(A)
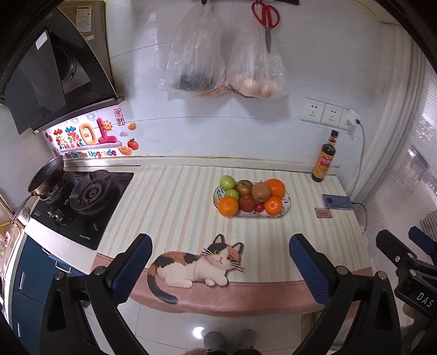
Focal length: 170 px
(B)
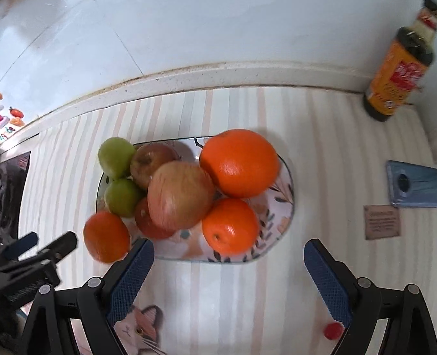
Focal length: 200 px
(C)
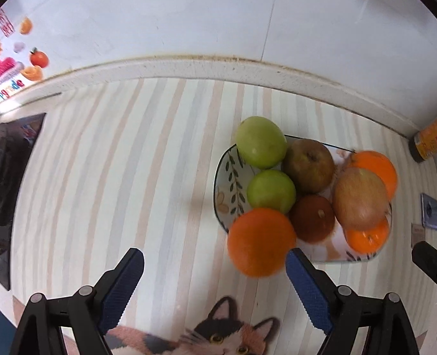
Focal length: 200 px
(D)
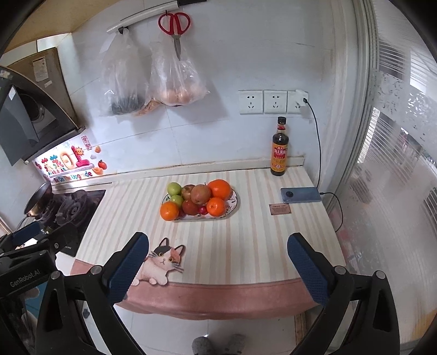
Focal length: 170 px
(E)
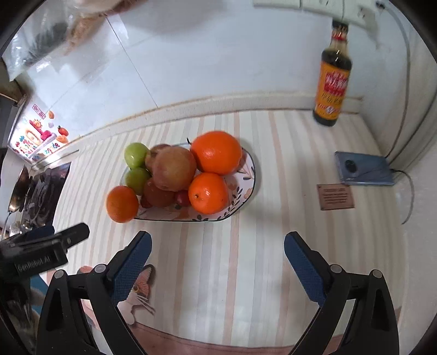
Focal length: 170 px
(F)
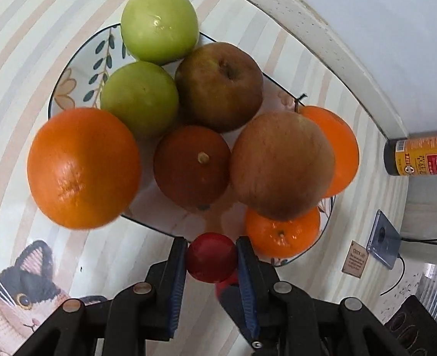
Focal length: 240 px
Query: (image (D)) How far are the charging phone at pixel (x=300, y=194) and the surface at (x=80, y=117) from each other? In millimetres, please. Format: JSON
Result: {"value_mm": 987}
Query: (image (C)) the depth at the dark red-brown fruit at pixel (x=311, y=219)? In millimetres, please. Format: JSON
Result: {"value_mm": 178}
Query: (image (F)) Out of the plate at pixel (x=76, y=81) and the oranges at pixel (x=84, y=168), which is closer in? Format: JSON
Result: {"value": "oranges"}
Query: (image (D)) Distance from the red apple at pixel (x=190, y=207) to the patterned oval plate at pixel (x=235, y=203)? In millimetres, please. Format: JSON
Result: {"value_mm": 150}
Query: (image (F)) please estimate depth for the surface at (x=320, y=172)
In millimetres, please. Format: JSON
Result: {"value_mm": 117}
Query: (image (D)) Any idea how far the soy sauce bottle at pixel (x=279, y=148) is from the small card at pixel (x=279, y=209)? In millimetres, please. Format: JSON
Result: {"value_mm": 220}
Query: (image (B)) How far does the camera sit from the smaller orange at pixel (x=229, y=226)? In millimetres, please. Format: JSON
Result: {"value_mm": 184}
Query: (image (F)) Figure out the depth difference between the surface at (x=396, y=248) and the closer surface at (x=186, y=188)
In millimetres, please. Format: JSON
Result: {"value_mm": 231}
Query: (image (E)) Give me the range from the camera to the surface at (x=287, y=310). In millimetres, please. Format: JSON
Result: {"value_mm": 181}
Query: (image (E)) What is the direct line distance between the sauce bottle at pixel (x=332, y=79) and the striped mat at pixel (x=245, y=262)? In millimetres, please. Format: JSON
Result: {"value_mm": 350}
